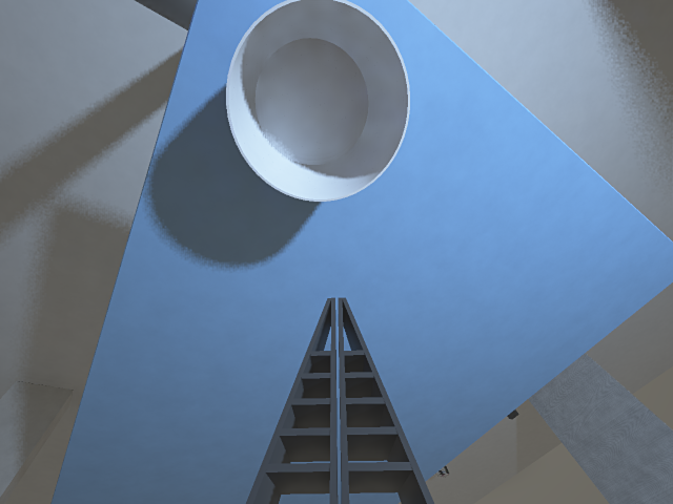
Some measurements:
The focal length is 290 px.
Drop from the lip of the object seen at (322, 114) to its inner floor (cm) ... 10.9 cm
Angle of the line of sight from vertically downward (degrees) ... 32 degrees
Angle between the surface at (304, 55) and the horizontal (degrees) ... 0 degrees
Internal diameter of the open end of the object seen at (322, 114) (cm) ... 19.7 cm
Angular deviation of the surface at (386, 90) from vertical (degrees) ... 10 degrees
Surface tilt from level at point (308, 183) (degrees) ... 82 degrees
